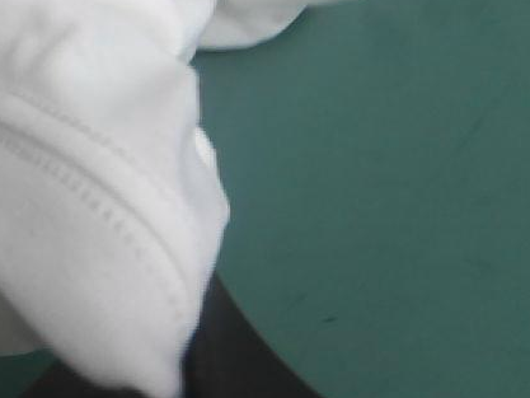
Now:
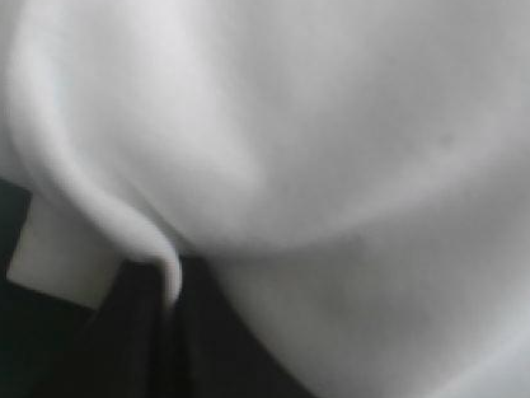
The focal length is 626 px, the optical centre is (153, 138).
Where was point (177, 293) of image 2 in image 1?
on the gripper
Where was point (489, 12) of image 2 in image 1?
out of view
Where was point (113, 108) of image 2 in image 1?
out of view
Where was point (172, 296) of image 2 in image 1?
on the gripper
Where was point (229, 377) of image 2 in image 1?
on the gripper
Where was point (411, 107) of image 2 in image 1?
out of view
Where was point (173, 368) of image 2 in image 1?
on the gripper
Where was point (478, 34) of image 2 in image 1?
out of view
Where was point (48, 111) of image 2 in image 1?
out of view
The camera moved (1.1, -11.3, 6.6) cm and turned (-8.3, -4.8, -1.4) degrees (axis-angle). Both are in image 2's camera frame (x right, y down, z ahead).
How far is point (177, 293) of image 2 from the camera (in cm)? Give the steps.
In image 1: it moves with the camera, so can't triangulate
Depth ≈ 10.4 cm
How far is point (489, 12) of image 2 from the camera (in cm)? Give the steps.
In image 1: out of view, so can't triangulate
Depth ≈ 11.6 cm
